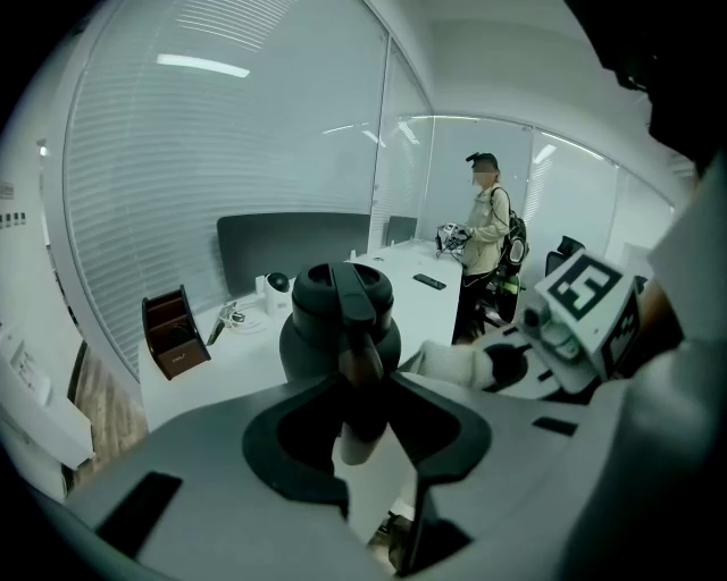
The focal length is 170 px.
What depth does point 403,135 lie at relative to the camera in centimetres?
102.7

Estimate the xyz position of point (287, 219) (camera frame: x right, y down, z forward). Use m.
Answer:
(-0.252, -0.242, 0.533)

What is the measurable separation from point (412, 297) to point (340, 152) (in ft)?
2.327

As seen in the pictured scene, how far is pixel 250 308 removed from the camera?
1.464 feet

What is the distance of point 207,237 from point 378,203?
966 millimetres

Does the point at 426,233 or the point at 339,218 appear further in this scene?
the point at 426,233

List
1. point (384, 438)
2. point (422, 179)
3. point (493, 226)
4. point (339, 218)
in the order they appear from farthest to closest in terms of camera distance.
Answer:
point (422, 179) → point (493, 226) → point (339, 218) → point (384, 438)

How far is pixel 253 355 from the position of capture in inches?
12.08

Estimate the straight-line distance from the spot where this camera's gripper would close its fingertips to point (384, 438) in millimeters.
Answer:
181

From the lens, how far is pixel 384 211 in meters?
1.146

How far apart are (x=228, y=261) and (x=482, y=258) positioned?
4.424 ft

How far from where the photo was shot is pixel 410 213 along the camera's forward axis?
5.207 ft

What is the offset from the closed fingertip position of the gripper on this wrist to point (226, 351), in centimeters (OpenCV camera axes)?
(-29.7, 7.6, 19.0)

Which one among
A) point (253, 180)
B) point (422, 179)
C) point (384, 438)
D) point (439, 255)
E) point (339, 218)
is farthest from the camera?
point (422, 179)

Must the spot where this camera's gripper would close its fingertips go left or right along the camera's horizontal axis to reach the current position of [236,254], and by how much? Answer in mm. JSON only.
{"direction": "left", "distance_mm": 368}

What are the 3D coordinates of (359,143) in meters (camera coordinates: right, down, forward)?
(-0.014, -0.750, 0.717)

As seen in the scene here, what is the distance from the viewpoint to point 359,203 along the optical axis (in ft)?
2.925

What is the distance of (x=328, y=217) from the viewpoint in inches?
27.34

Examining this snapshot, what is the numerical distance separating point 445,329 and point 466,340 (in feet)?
4.669

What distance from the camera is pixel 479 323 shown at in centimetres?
166.5

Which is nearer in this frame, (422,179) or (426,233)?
(422,179)

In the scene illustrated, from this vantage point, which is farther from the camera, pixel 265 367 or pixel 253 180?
pixel 253 180

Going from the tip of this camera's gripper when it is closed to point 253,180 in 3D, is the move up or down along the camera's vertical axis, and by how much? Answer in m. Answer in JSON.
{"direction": "up", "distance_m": 0.385}

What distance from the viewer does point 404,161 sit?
3.820ft

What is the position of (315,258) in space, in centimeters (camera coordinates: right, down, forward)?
(-20.1, -13.9, 71.3)

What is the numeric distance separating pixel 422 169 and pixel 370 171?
3.382 feet

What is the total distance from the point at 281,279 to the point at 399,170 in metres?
1.248
